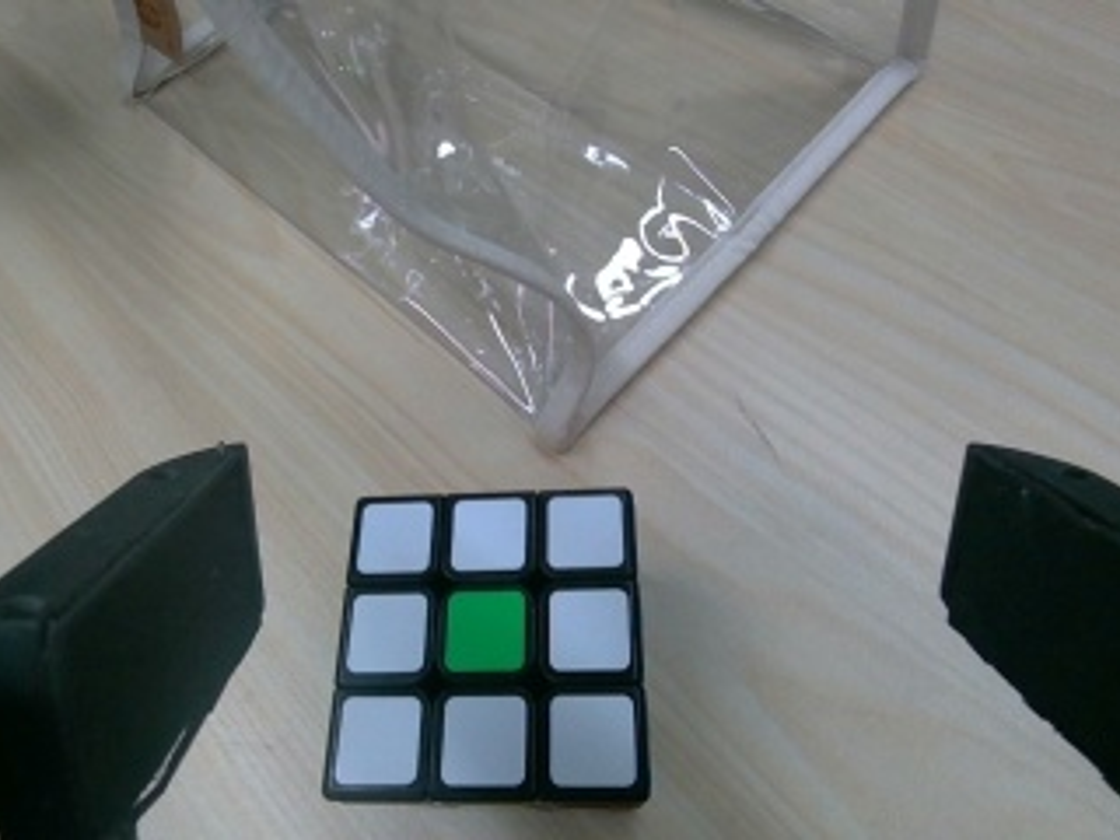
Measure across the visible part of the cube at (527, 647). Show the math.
Real size ≈ 5.5 cm
Opposite edges: (341, 647), (638, 647)
Size in the image = 638 − 341 = 297 px
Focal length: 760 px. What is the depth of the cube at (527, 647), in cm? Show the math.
Distance = focal length × real size ÷ size in the image = 760 × 5.5 ÷ 297 = 14.1 cm
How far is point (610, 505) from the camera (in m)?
0.148
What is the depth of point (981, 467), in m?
0.084
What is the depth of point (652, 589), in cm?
19.7
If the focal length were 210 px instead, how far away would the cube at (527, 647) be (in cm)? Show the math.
Distance = focal length × real size ÷ size in the image = 210 × 5.5 ÷ 297 = 3.9 cm
